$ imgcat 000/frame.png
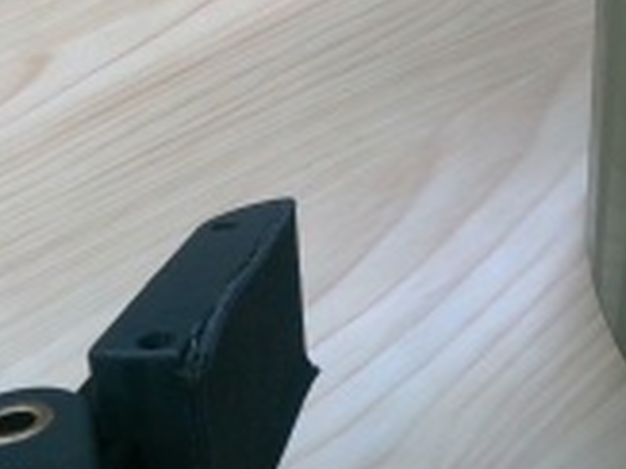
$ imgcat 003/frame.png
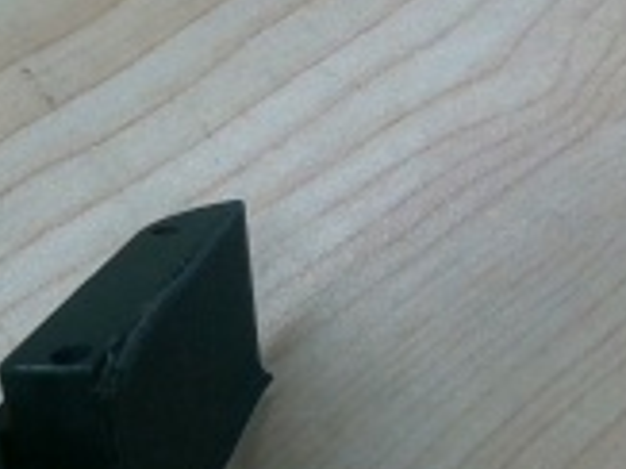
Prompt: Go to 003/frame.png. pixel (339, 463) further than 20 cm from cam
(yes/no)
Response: no

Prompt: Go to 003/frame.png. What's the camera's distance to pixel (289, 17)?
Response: about 13.3 cm

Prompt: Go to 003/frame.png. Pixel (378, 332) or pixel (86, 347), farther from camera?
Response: pixel (378, 332)

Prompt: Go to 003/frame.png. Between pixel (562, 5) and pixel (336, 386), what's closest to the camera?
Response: pixel (336, 386)

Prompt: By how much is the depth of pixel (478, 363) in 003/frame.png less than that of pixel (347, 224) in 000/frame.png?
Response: 9.9 cm

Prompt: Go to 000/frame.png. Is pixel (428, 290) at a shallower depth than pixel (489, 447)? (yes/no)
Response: no

